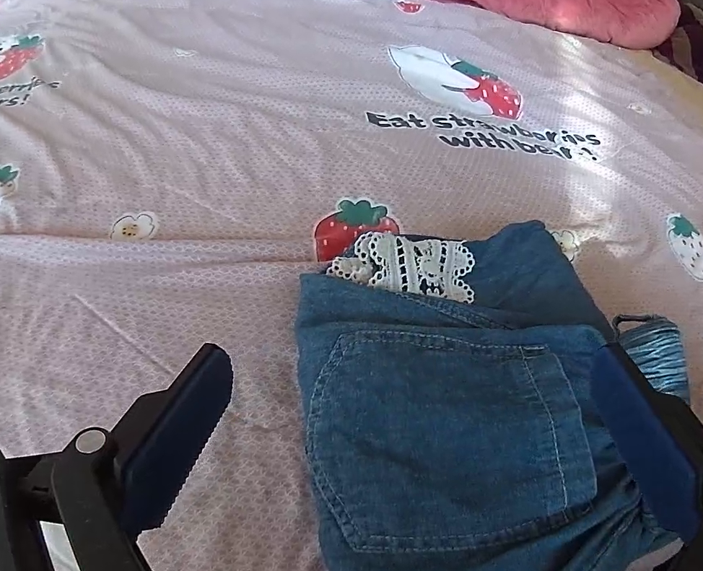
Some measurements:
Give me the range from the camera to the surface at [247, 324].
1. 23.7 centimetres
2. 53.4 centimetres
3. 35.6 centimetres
1.
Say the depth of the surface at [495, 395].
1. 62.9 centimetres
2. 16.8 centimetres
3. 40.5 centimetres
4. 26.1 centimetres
2.
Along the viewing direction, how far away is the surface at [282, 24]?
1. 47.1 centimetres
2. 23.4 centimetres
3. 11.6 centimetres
1.
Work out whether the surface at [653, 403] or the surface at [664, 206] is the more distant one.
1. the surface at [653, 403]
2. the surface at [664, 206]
2.
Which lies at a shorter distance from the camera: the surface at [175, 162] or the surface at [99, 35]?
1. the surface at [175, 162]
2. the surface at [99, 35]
1.
